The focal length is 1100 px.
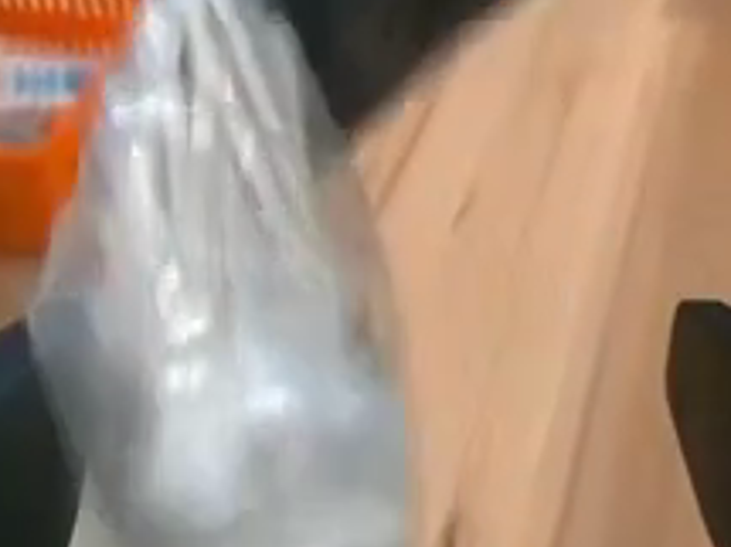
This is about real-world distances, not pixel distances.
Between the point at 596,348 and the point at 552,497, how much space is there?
4.8 cm

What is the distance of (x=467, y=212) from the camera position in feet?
1.154

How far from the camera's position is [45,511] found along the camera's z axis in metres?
0.090

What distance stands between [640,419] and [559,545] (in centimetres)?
4.1

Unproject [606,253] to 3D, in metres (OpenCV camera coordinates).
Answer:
(0.071, -0.007, 0.330)

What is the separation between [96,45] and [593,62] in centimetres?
18.5

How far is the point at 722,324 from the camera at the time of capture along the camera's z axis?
102mm

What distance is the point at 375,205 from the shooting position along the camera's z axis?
1.177ft

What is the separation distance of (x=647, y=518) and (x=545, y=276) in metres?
0.081

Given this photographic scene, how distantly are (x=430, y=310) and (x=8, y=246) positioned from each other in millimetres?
143

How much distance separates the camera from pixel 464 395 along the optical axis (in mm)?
304

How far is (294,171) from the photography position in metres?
0.118

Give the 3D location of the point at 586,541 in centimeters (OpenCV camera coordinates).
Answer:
(5.2, 6.2, 27.0)

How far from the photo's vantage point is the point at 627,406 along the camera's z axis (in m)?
0.293

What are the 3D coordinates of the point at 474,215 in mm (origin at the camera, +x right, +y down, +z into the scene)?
(34, -19, 350)

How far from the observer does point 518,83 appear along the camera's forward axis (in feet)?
1.283

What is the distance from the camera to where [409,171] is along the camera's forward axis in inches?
14.51

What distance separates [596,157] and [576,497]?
0.407 ft
